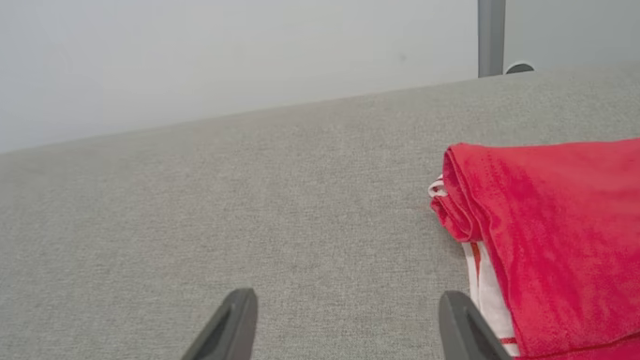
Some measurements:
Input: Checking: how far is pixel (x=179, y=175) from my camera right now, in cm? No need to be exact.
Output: 40 cm from the camera.
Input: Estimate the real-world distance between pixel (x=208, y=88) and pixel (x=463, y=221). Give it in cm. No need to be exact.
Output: The distance is about 55 cm.
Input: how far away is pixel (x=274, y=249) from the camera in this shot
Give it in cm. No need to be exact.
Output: Roughly 30 cm from the viewpoint.
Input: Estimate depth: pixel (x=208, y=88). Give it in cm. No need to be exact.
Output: Looks like 71 cm.
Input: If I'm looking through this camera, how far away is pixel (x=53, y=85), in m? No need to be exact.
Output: About 0.74 m from the camera.
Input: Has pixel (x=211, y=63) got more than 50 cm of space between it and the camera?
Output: yes
